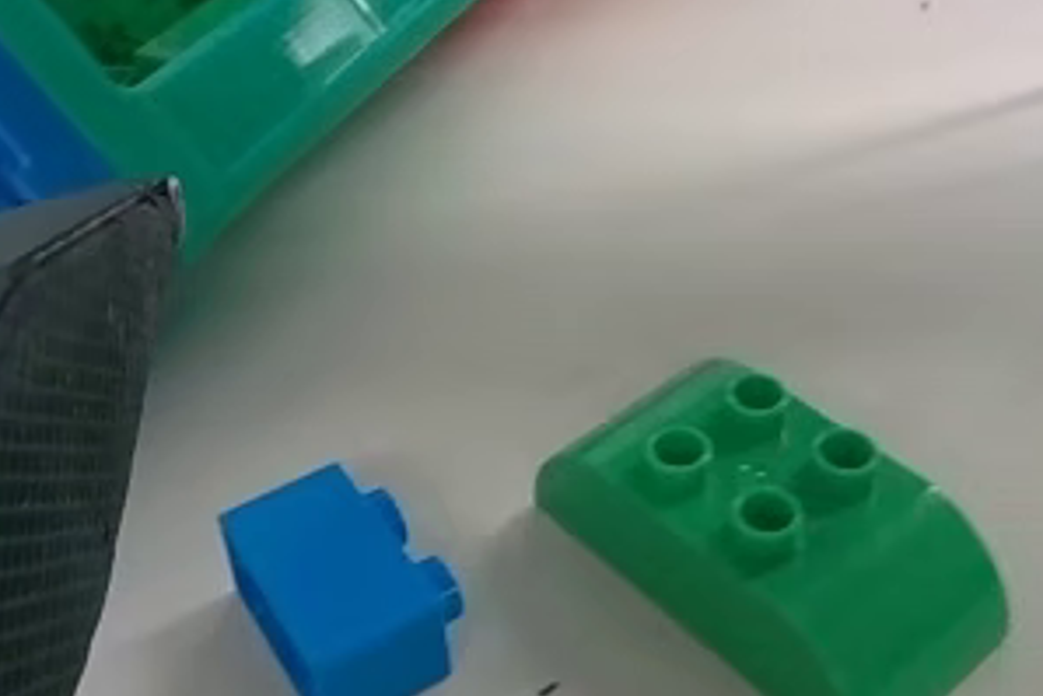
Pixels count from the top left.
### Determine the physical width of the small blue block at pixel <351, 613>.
2.0cm

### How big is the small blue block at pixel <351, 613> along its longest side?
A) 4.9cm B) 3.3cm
B)

